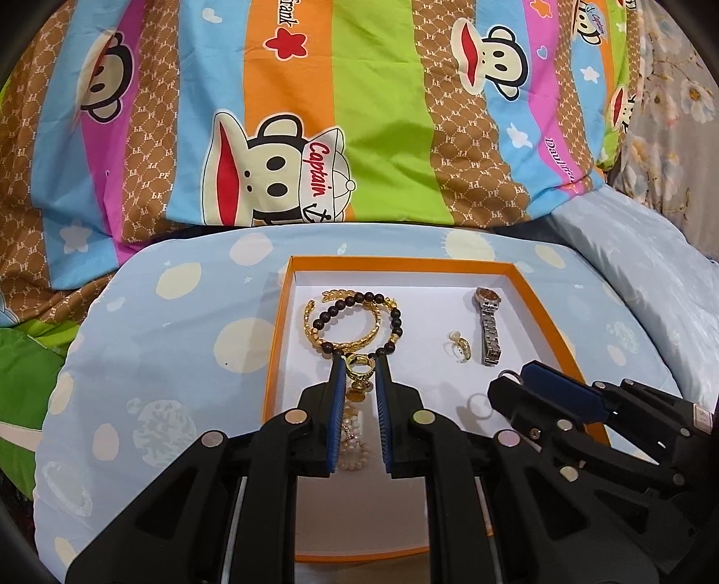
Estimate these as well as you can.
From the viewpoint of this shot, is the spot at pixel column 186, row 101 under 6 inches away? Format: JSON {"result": false}
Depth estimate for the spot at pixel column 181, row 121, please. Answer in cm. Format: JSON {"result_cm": 28.4}
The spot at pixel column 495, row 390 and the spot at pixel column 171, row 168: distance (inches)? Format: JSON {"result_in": 17.9}
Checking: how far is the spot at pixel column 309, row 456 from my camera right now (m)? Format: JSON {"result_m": 0.067}
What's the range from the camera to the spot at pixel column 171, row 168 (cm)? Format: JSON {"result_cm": 30.9}
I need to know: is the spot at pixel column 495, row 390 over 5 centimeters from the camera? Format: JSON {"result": true}
